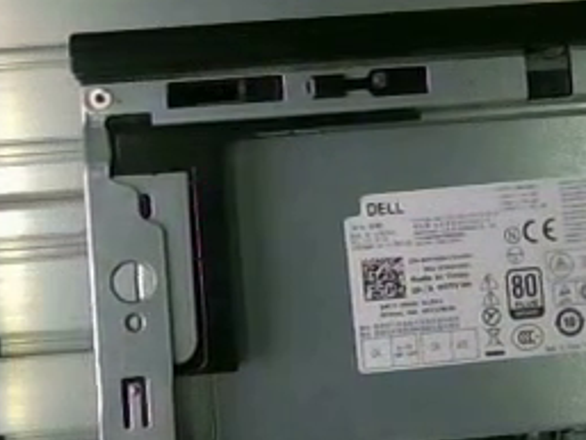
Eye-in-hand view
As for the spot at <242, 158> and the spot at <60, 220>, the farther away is the spot at <60, 220>.
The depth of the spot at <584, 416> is 22.5 cm.
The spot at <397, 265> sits 22.0 cm from the camera.
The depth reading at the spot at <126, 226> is 19.9 cm.
